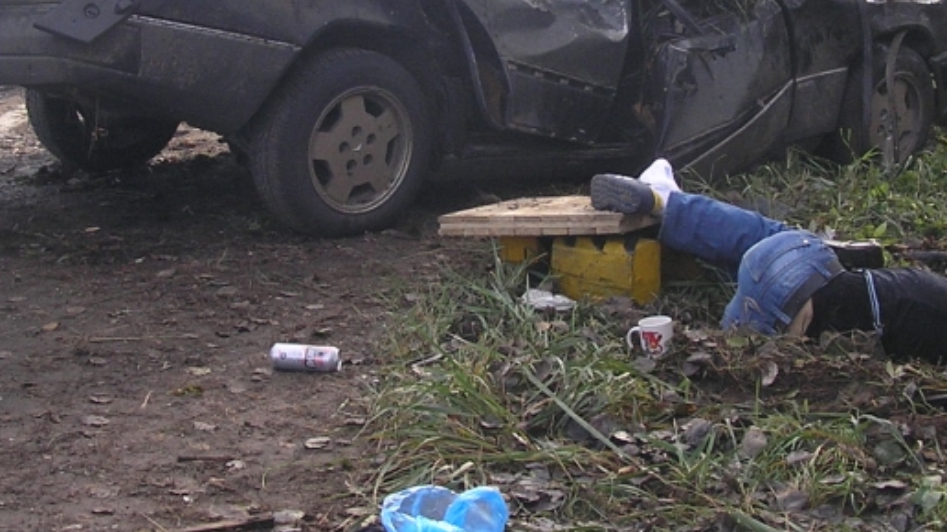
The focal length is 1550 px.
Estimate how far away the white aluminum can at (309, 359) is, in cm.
460.9
